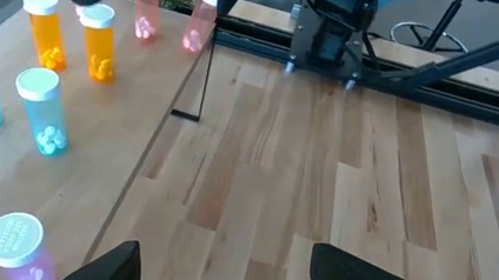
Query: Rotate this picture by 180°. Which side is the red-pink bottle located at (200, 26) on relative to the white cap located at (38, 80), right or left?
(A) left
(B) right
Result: (A) left
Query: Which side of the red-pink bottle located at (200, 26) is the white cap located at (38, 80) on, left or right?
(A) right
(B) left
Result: (B) left
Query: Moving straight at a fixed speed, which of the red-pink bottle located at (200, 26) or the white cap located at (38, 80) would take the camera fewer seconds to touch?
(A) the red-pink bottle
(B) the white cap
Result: (B) the white cap
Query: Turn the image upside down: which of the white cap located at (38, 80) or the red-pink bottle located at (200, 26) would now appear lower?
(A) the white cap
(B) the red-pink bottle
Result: (B) the red-pink bottle
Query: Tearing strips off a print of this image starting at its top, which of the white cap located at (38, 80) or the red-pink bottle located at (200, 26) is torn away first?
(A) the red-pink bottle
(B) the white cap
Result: (A) the red-pink bottle
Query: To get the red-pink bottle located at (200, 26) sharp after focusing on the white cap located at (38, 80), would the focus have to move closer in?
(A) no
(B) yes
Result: (A) no
